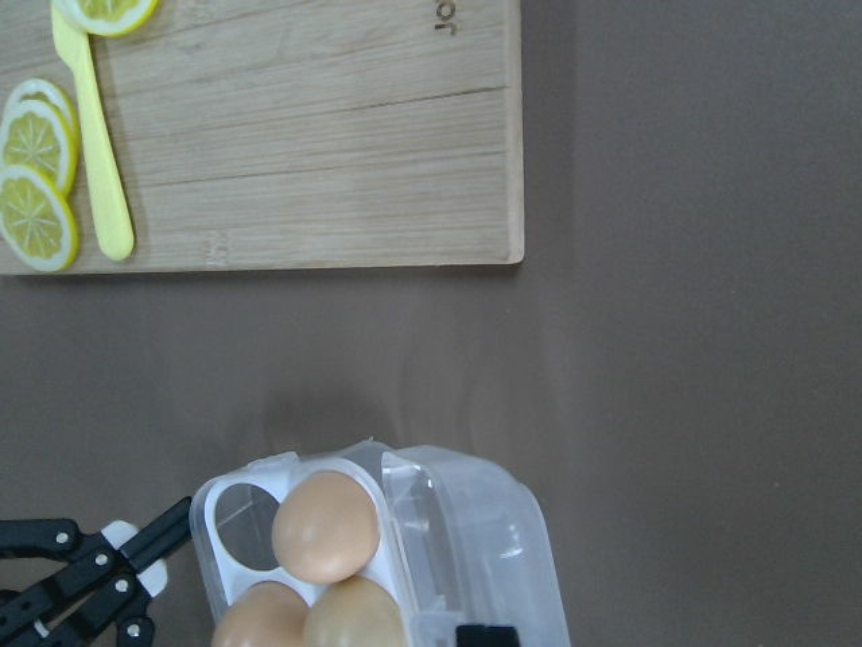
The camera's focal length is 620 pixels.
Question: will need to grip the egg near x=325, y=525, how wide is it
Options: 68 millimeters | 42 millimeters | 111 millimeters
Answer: 42 millimeters

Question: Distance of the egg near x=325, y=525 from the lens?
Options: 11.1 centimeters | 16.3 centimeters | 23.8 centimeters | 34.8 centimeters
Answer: 23.8 centimeters

